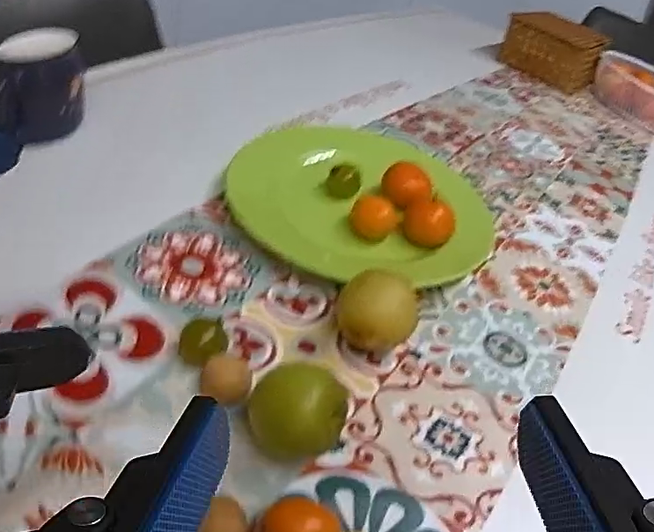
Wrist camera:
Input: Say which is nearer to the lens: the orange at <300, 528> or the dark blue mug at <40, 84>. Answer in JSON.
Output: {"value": "orange"}
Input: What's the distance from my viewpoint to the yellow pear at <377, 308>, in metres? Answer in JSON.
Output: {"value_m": 0.309}
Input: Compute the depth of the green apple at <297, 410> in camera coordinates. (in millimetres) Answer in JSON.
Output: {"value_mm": 243}
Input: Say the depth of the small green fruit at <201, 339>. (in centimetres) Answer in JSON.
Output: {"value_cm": 29.0}
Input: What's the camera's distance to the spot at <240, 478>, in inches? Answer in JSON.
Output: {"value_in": 10.0}
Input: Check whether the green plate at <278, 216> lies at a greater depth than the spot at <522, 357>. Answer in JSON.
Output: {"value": true}
